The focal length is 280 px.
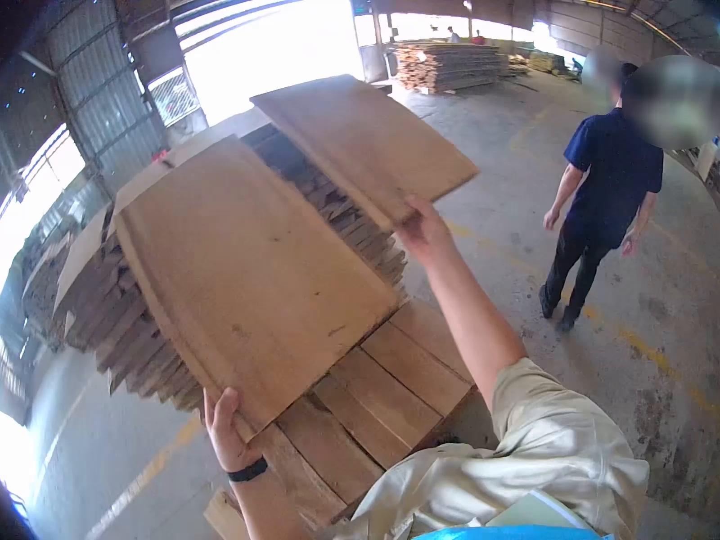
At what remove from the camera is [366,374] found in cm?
110.1

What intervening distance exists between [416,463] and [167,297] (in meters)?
0.499

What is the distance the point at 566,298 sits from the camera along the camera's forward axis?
145.5 centimetres

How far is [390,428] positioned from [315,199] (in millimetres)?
863

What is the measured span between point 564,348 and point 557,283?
1.586ft

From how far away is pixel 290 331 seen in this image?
0.349 metres

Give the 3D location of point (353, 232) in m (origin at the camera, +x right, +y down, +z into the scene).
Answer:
(-0.021, -0.120, 0.878)

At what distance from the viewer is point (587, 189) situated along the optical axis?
964 mm

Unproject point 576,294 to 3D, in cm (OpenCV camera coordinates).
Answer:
(139.0, 13.7, 138.3)

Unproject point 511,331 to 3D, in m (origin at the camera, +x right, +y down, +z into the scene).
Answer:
(0.236, 0.095, 0.380)

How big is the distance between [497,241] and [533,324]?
2.947 ft

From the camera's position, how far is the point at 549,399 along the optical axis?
237mm

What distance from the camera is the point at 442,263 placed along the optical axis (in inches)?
17.25

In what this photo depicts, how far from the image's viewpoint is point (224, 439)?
0.899 feet

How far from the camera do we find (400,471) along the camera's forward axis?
403 mm

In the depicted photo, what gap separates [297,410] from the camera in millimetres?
1070
